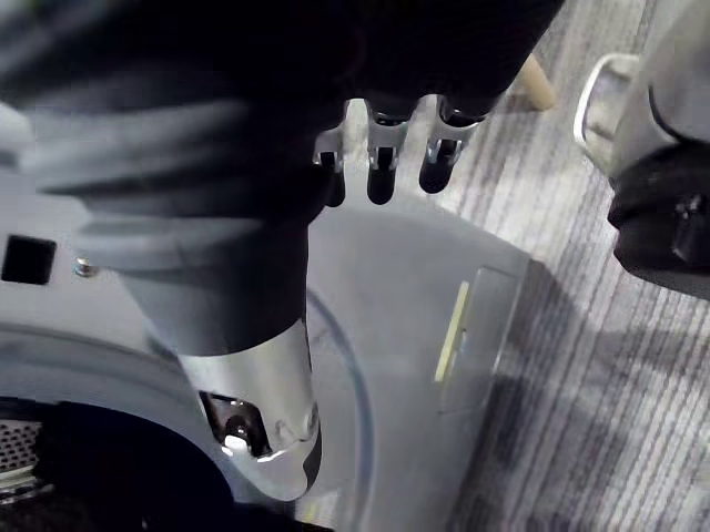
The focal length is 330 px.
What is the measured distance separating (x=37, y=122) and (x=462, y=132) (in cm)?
12.1

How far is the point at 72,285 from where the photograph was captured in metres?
0.13

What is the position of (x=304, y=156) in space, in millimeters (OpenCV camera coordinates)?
(-7, -19, 53)

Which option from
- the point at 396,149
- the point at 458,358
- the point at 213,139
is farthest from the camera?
the point at 458,358

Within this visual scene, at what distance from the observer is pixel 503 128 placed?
0.46 meters

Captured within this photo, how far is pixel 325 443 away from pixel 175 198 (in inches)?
9.15

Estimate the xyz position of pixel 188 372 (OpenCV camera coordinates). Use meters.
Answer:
(-0.029, 0.018, 0.062)

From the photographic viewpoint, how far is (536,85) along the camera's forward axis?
16.77 inches

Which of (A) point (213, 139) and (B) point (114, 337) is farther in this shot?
(B) point (114, 337)

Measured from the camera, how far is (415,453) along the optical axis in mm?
312

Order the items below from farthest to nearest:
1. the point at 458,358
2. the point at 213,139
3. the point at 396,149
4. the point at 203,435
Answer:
the point at 458,358 → the point at 203,435 → the point at 396,149 → the point at 213,139

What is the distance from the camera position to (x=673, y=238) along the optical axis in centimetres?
10.6

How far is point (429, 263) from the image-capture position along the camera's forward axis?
0.28 m

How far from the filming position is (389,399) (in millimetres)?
274

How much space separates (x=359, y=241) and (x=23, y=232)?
0.532ft

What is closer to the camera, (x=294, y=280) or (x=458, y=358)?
(x=294, y=280)

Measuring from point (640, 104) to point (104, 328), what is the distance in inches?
8.78

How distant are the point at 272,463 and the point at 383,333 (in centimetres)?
18.9

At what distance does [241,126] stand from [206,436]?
0.19m

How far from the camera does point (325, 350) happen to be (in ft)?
0.73

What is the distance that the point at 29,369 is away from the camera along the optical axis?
13.0 cm

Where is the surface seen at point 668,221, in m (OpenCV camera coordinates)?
(0.106, -0.019, 0.109)
